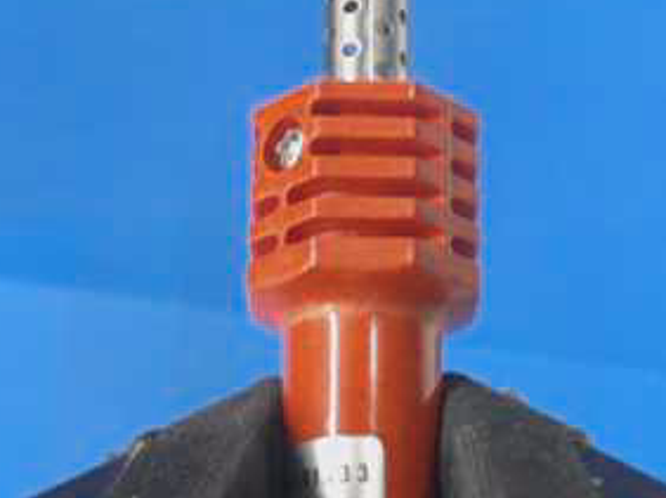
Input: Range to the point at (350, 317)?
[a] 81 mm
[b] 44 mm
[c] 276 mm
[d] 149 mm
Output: [d] 149 mm
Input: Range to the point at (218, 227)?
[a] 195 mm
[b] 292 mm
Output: [b] 292 mm
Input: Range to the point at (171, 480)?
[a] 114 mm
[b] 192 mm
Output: [a] 114 mm
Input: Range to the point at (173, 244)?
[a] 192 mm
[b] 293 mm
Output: [b] 293 mm
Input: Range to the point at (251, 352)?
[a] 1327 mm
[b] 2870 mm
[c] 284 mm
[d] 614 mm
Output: [c] 284 mm
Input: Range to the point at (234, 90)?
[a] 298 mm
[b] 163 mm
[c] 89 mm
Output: [a] 298 mm
